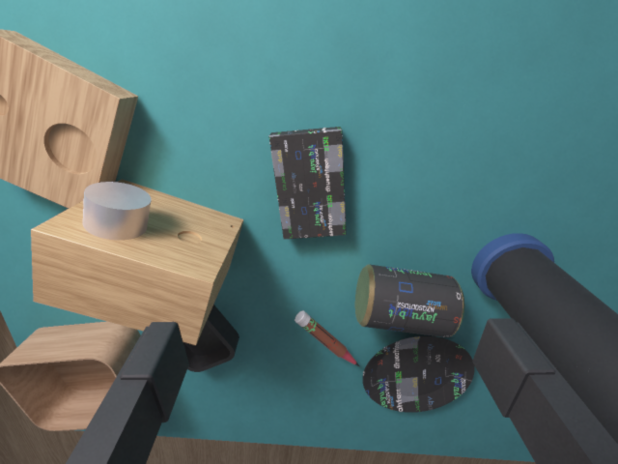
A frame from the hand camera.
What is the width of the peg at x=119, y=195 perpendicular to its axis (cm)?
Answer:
5.0 cm
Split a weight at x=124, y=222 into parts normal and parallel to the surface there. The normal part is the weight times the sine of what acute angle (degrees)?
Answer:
51 degrees
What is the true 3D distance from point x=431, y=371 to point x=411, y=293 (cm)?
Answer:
21.4 cm
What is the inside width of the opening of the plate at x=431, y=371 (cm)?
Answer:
16.3 cm
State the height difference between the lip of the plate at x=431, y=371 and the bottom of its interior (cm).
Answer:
1.2 cm
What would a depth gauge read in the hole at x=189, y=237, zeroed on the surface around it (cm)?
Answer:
0.3 cm
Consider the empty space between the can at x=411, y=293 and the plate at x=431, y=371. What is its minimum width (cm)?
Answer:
3.8 cm
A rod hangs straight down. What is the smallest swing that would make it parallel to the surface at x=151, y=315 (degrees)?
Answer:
90 degrees
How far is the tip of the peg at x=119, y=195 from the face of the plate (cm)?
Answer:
3.0 cm
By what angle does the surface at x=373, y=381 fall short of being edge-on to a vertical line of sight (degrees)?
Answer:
63 degrees
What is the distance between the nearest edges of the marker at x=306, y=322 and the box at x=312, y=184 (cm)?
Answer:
12.1 cm
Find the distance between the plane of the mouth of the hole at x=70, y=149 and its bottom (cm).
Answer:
0.6 cm
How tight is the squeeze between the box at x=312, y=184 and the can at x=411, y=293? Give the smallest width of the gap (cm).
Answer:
4.8 cm
